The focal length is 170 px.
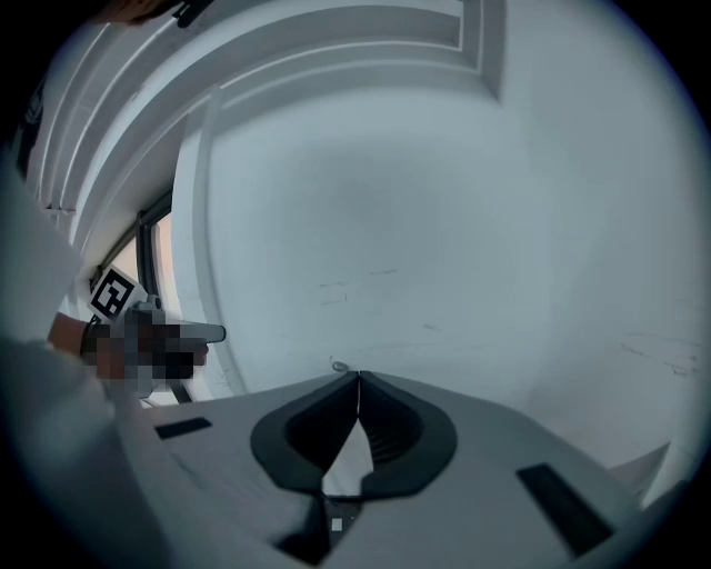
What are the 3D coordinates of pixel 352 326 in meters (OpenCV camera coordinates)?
(-0.009, 0.084, 0.365)

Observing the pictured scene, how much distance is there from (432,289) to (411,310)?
0.07 m

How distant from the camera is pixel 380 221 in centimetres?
33.7

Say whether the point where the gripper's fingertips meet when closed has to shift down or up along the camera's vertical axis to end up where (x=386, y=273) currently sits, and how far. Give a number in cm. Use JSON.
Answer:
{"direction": "up", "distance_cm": 8.3}

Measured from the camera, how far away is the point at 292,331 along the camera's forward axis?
0.38 meters

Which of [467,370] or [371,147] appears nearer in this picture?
[371,147]

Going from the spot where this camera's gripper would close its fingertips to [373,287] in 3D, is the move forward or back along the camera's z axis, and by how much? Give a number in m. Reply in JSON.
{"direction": "forward", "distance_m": 0.246}

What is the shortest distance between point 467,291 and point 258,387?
60.6cm

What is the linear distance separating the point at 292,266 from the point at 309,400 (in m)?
0.33

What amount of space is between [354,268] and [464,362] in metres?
0.36

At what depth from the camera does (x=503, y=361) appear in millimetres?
349

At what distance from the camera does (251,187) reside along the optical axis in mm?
341

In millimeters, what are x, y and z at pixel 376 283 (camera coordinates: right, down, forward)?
(40, -8, 352)

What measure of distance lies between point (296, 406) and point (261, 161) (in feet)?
1.67

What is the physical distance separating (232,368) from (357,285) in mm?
428

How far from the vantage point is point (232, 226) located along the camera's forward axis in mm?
355

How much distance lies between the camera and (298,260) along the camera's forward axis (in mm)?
356

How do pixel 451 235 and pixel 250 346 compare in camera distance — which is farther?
pixel 250 346

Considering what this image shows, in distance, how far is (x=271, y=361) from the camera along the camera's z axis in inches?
15.35

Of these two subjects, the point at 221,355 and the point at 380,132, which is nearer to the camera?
the point at 380,132

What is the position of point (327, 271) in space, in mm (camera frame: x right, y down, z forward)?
(-64, -35, 355)

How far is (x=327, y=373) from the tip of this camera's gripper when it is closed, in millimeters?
324

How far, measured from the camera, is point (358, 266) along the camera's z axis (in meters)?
0.35

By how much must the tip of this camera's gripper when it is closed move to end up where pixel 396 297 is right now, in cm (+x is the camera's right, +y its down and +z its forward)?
(9.0, -3.3, 24.6)

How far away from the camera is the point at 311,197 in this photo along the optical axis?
33.9 centimetres
